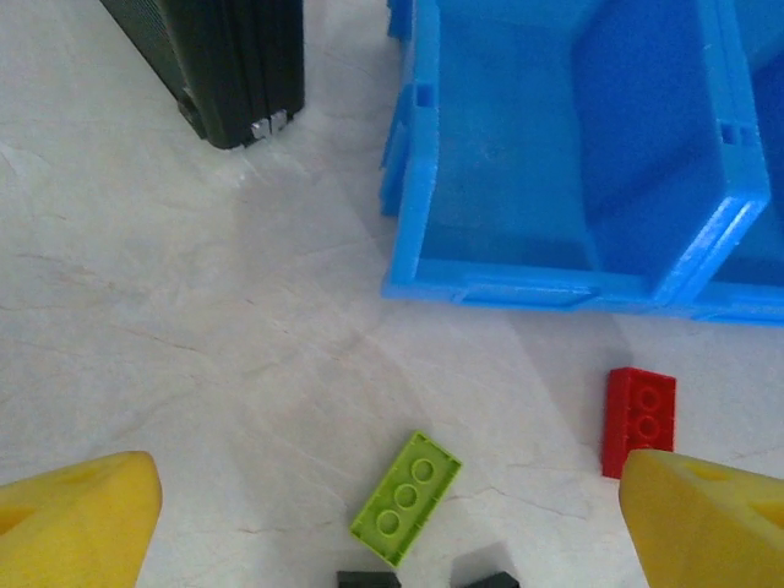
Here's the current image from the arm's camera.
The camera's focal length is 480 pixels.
Input: Along the gripper's axis, how far is the green lego located at (414, 484) ahead of the jaws?
Output: 122 millimeters
Input: Determine the axial distance between the fingertips and the dark case located at (227, 55).
Output: 172 millimeters
Input: Along the gripper's pointing direction, how far is the fingertip plane from the blue bin located at (576, 159)?
Output: 272 millimeters
Input: The blue bin located at (576, 159) is to the right of the end effector, true?
Output: Yes
Input: Shift the hand to face the green lego located at (414, 484): how much over and up or down?
Output: 16 millimeters to the right and 135 millimeters down
Input: Say whether the arm needs to shift left or right to align with the dark case located at (227, 55).
Output: Left
Input: Up or down from the gripper's aim in the wrist cam: how far to the dark case located at (227, 55)?
Output: 75 millimeters up
